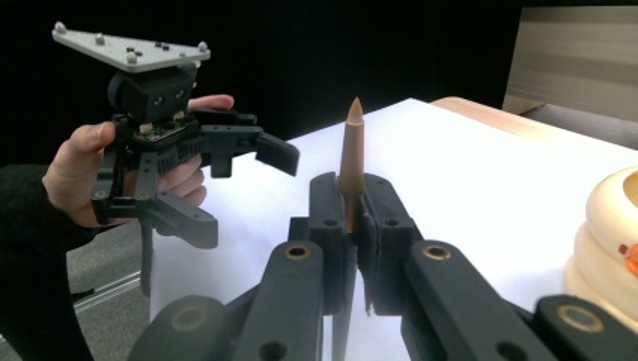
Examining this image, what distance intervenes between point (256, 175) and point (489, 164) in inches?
12.67

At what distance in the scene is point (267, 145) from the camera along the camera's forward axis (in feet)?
0.873

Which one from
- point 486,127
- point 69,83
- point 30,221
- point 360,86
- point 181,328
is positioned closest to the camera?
point 181,328

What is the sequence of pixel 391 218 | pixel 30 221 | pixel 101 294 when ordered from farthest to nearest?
pixel 101 294
pixel 30 221
pixel 391 218

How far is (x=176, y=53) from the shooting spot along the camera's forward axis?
8.98 inches

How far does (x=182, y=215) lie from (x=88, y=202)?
0.470ft

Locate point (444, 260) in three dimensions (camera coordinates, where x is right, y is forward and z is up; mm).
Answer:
(26, 67, -16)

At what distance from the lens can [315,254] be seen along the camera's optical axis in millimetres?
69

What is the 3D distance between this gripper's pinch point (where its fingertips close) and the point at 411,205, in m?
0.279

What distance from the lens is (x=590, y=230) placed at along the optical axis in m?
0.214

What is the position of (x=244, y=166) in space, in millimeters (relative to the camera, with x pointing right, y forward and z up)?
(-117, 523, 24)

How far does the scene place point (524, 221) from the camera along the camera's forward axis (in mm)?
323

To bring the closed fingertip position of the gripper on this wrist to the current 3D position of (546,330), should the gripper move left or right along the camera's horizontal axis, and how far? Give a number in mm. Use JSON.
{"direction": "right", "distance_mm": 27}

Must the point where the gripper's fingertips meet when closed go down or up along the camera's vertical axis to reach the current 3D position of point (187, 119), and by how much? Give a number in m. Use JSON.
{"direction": "up", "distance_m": 0.056}

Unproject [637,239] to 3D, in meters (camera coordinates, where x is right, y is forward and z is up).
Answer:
(0.172, 0.175, -0.032)

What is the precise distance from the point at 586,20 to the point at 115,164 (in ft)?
5.520

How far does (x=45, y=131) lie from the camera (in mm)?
720

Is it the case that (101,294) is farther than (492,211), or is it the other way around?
(101,294)

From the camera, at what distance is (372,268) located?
0.268 feet

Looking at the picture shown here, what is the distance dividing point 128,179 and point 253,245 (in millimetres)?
161

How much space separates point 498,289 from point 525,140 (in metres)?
0.270

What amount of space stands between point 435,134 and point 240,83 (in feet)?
1.772

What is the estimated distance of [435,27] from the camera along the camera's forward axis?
103.3cm

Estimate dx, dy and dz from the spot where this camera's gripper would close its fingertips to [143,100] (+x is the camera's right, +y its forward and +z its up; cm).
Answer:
(-12.6, 10.5, 6.2)

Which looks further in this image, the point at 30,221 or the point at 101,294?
the point at 101,294

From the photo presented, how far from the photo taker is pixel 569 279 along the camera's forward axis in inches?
9.30

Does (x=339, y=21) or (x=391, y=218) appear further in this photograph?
(x=339, y=21)
